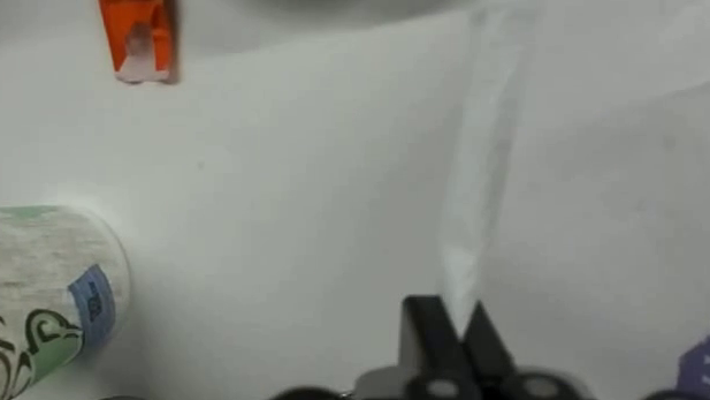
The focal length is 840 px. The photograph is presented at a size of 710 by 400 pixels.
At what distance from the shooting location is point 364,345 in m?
0.292

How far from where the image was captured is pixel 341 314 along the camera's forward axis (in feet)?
0.966

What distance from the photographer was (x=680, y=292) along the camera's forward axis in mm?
248

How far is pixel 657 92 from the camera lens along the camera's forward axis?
0.797 feet

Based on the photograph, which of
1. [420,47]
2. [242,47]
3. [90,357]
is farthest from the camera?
[90,357]

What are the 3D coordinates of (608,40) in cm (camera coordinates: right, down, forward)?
(7.0, -4.4, 24.6)

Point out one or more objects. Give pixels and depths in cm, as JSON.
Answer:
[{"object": "sheet", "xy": [705, 81], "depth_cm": 23.8}]

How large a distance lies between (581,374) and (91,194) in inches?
7.74

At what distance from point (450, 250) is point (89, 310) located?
0.595 feet

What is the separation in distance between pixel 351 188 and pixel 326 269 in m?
0.031

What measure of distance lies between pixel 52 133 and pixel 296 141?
11.1cm

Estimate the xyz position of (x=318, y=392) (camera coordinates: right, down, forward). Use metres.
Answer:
(-0.005, 0.028, 0.121)

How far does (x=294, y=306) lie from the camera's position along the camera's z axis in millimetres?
302

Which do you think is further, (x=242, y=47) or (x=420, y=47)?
(x=242, y=47)

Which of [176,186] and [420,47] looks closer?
[420,47]

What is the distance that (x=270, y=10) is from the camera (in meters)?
0.288

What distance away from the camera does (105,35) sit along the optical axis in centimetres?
31.6

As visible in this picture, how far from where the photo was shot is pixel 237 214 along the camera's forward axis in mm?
305
